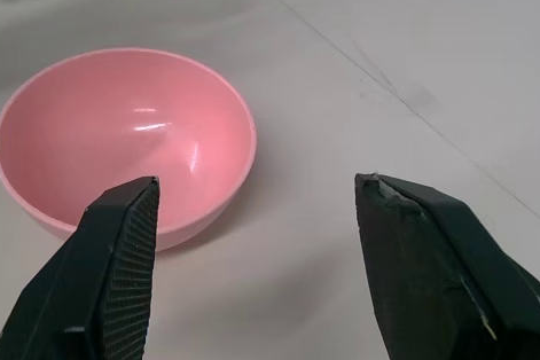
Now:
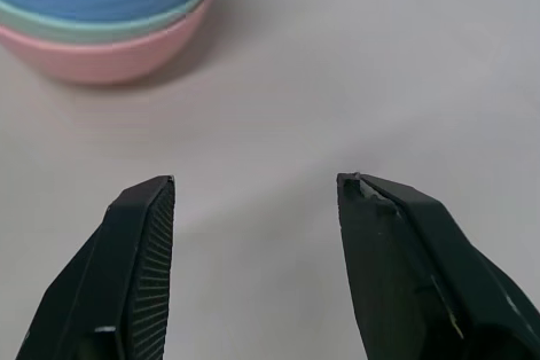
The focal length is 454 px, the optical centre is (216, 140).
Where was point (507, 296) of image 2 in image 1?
on the gripper
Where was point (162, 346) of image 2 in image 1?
on the gripper
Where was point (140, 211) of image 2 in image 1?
on the gripper
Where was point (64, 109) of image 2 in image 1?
hidden
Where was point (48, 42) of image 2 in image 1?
hidden
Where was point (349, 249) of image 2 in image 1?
on the gripper
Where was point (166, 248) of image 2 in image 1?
on the gripper
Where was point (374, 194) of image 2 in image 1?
on the gripper
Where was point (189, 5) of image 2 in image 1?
moved
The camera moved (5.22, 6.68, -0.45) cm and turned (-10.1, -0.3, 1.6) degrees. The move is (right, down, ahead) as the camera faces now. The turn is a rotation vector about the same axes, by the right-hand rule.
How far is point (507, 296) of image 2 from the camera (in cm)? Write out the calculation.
Same point in image 1: it moves with the camera, so can't triangulate
Depth by eye ≈ 6.0 cm
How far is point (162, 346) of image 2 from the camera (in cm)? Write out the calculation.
Same point in image 1: it moves with the camera, so can't triangulate
Depth by eye ≈ 7.8 cm
